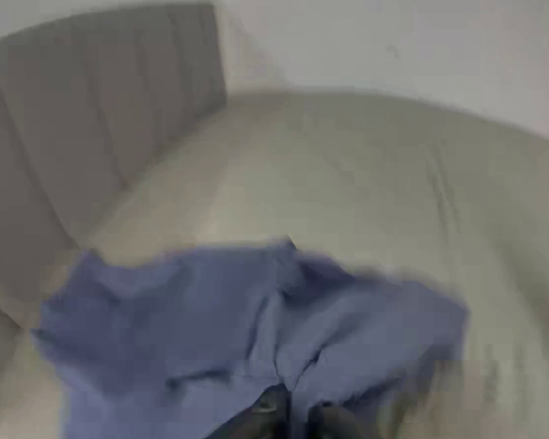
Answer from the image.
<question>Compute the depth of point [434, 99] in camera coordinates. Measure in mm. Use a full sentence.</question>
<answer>In camera coordinates, point [434, 99] has a depth of 851 mm.</answer>
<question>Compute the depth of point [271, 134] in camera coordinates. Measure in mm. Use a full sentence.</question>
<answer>In camera coordinates, point [271, 134] has a depth of 669 mm.</answer>
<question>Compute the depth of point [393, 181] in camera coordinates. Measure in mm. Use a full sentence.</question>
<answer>In camera coordinates, point [393, 181] has a depth of 455 mm.</answer>
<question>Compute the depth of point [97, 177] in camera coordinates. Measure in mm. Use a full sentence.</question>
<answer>In camera coordinates, point [97, 177] has a depth of 429 mm.</answer>
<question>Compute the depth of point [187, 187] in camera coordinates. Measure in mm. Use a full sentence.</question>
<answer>In camera coordinates, point [187, 187] has a depth of 505 mm.</answer>
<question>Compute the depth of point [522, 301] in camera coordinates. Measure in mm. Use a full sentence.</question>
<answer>In camera coordinates, point [522, 301] has a depth of 241 mm.</answer>
